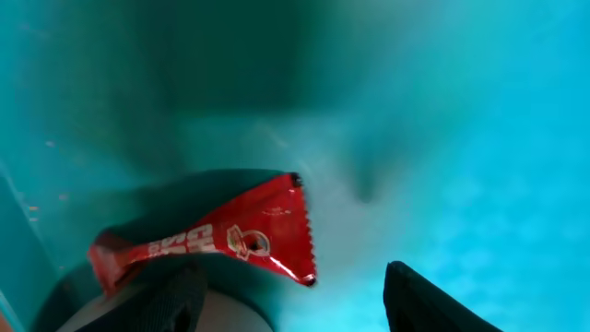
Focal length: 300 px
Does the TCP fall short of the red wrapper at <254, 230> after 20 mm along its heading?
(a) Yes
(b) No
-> (b)
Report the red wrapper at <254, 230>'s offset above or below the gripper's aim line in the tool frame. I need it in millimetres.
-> up 10 mm
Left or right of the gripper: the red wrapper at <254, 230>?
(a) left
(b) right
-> (a)
